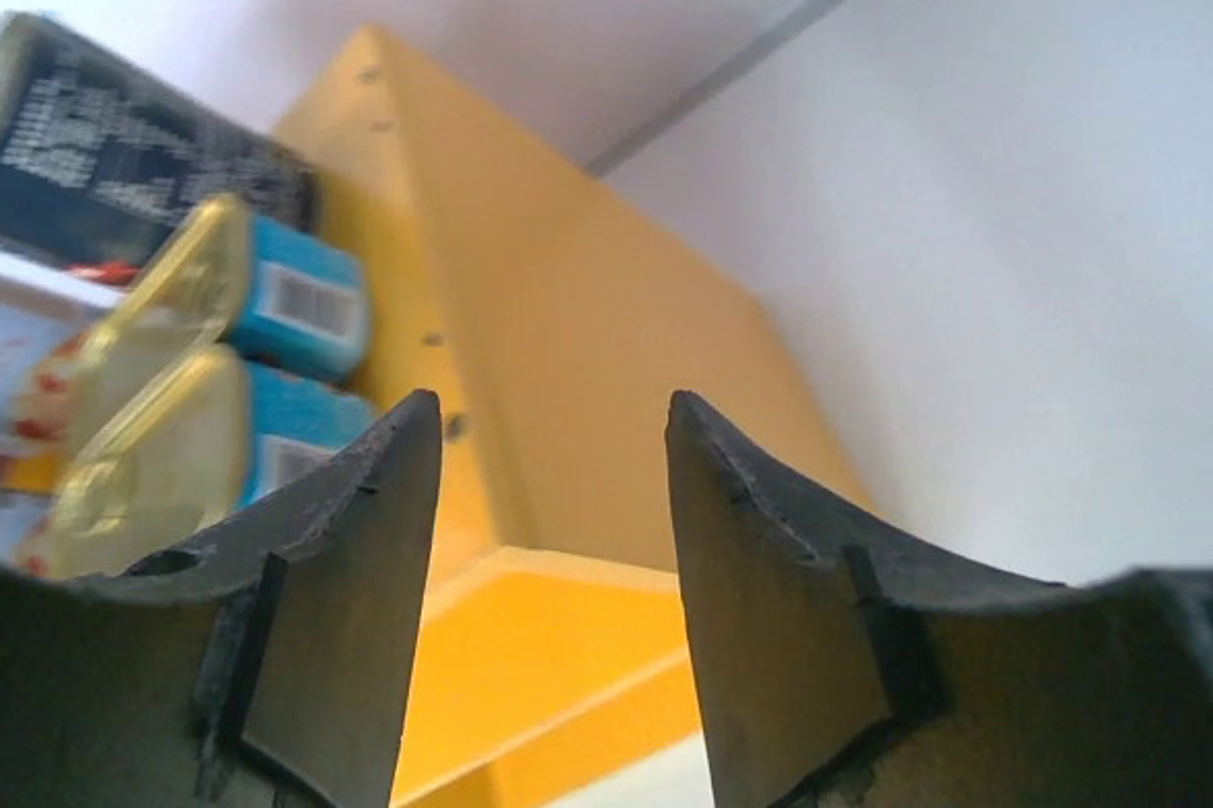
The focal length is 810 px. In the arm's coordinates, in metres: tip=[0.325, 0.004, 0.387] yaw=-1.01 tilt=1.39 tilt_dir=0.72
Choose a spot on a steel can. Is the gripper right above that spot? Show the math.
Steel can: at (237, 278)
Where the gripper would land: (1035, 578)
Offset right in the image ≈ -0.101 m
Offset up in the image ≈ 0.054 m
Image right, in the arm's axes = (cos(yaw), sin(yaw)) = (cos(-1.01), sin(-1.01)) = (0.532, -0.847)
Image up, in the arm's axes = (-sin(yaw), cos(yaw)) = (0.847, 0.532)
Move = offset right * image right + offset up * image up = -0.101 * (0.532, -0.847) + 0.054 * (0.847, 0.532) = (-0.008, 0.114) m
New position = tip + move = (0.325, 0.004) + (-0.008, 0.114) = (0.317, 0.118) m
Length of the move = sqrt((-0.008)^2 + 0.114^2) = 0.114 m
Lined up (within 0.02 m)? 0.114 >= 0.02, so no
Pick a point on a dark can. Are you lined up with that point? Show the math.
Dark can: at (72, 159)
Where the gripper would land: (1035, 578)
Offset right in the image ≈ -0.144 m
Offset up in the image ≈ 0.095 m
Image right, in the arm's axes = (cos(yaw), sin(yaw)) = (cos(-1.01), sin(-1.01)) = (0.532, -0.847)
Image up, in the arm's axes = (-sin(yaw), cos(yaw)) = (0.847, 0.532)
Move = offset right * image right + offset up * image up = -0.144 * (0.532, -0.847) + 0.095 * (0.847, 0.532) = (0.004, 0.173) m
New position = tip + move = (0.325, 0.004) + (0.004, 0.173) = (0.329, 0.177) m
Length of the move = sqrt(0.004^2 + 0.173^2) = 0.173 m
Lined up (within 0.02 m)? 0.173 >= 0.02, so no
